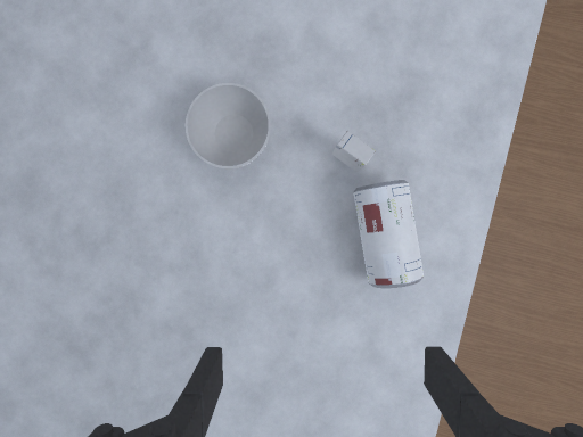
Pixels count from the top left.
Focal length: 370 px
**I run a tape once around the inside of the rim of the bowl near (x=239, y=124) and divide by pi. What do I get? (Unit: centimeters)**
9.8

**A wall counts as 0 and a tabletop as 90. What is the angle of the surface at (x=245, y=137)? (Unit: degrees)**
89

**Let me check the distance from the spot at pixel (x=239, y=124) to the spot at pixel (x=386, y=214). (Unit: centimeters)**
22.3

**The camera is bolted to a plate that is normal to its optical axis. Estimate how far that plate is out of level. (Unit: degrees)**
1

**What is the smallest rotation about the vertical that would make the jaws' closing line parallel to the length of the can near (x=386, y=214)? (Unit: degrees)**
81

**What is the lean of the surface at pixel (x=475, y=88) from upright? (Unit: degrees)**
90

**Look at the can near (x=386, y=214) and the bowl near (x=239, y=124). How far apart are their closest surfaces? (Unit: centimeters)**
12.1

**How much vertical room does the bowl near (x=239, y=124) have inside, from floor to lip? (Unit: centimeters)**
4.2

